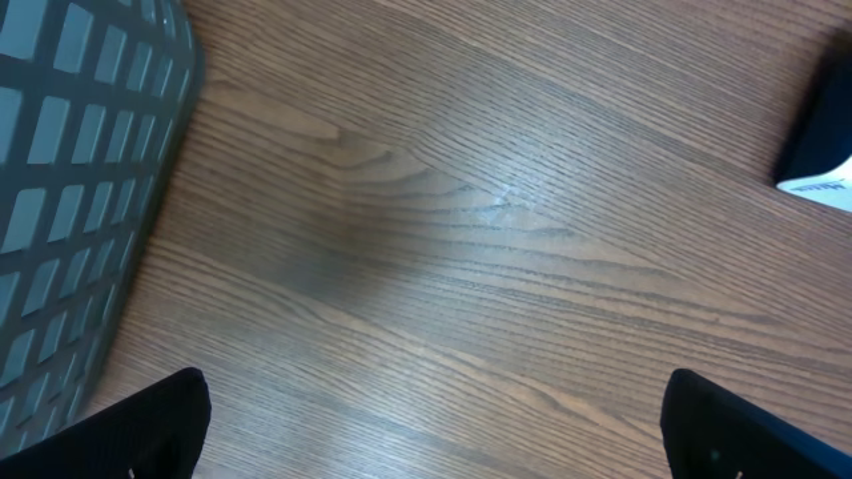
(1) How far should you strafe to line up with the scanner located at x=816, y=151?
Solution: 26.6 cm right.
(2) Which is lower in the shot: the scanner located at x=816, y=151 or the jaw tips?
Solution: The jaw tips.
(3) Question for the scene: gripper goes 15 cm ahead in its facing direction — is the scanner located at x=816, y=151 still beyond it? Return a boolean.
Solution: True
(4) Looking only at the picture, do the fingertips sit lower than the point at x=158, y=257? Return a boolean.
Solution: True.
